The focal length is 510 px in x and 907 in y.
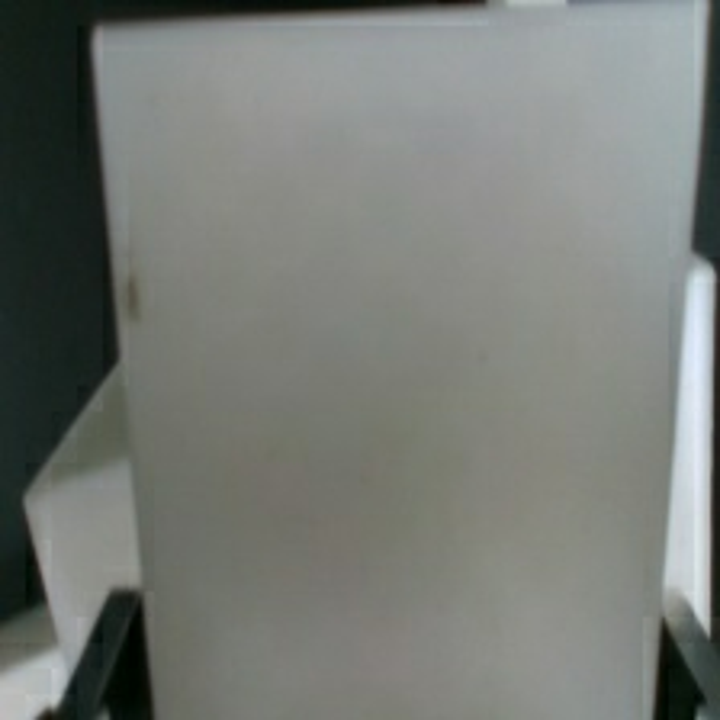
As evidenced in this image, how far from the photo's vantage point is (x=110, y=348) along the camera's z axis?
230 mm

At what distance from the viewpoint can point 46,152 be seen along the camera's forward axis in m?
0.215

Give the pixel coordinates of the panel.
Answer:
(403, 355)

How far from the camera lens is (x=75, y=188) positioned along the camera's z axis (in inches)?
8.58

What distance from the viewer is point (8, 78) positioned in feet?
0.689

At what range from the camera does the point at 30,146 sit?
21.5 centimetres

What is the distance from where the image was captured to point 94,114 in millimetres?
214

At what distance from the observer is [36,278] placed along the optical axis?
224 mm

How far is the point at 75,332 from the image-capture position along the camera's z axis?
0.228m

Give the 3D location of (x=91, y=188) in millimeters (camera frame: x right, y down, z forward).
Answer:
(-117, -40, 218)

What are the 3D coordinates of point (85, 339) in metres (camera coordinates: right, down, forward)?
(-0.125, -0.004, 0.229)
